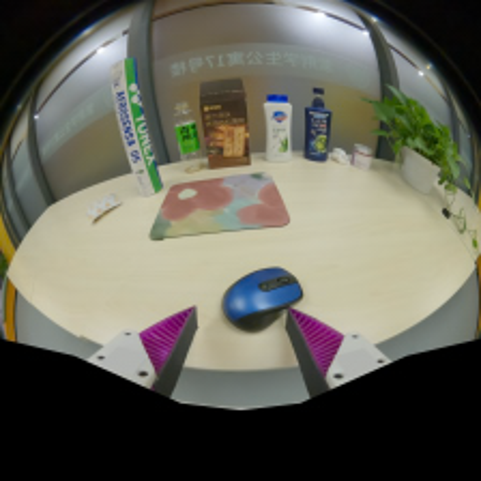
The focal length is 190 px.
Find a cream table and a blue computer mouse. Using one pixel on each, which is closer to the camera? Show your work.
Cream table: pixel (366, 237), depth ≈ 27.2 cm
Blue computer mouse: pixel (258, 297), depth ≈ 18.3 cm
Depths: 18.3 < 27.2
Answer: blue computer mouse
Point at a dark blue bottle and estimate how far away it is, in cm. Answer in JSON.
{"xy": [318, 125], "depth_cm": 42.2}
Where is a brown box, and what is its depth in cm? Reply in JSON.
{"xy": [224, 132], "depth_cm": 42.9}
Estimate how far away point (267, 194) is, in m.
0.377
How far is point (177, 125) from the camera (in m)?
0.407
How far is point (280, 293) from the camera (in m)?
0.189
